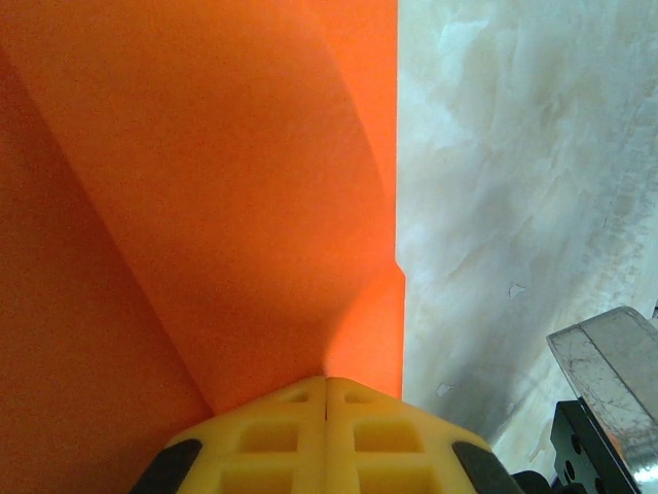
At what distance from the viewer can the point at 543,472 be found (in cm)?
29.0

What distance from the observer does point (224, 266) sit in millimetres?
66

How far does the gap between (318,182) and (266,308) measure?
2.5 cm

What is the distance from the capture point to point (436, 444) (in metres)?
0.064

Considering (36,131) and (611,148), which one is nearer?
(36,131)

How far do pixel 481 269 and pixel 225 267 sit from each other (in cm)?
9.8

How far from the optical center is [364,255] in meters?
0.089

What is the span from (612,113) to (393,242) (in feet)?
0.539

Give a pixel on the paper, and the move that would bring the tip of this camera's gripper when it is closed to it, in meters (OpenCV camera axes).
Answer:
(206, 206), offset (-0.018, -0.041, -0.032)

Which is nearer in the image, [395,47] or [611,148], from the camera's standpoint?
[395,47]

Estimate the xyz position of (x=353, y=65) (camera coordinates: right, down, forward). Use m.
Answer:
(0.006, -0.034, 0.074)

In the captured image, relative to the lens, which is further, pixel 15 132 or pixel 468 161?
pixel 468 161

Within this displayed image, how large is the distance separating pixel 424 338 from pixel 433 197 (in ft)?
0.142

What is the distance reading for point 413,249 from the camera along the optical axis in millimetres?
105

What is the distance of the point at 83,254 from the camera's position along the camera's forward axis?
0.052 meters

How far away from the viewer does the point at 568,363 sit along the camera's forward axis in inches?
4.03

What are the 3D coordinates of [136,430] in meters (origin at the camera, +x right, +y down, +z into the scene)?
(-0.029, 0.029, 0.063)

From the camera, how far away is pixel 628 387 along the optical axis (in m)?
0.091
